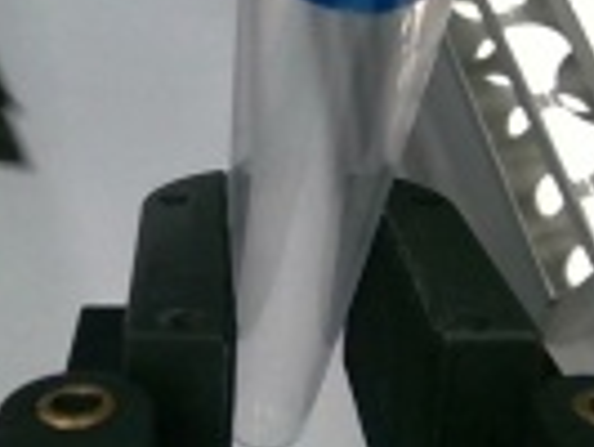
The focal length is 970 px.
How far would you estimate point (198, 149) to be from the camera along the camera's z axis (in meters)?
0.241

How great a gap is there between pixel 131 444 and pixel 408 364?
0.026 meters

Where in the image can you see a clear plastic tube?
(319, 198)

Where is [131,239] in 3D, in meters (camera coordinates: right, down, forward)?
(-0.040, 0.004, 0.232)

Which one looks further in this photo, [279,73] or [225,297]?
[225,297]

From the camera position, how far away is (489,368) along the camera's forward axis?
7.5 cm

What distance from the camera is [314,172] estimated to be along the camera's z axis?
65 millimetres

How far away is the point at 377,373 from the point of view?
0.091 metres

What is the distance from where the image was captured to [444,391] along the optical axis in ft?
0.247

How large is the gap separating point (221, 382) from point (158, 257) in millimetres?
16

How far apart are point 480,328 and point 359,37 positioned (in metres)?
0.031

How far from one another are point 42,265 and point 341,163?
0.178m

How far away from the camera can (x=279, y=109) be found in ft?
0.197

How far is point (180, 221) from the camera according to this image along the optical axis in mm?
94

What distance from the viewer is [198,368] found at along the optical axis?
75 millimetres

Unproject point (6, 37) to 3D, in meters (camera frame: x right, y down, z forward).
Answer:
(-0.077, -0.049, 0.250)
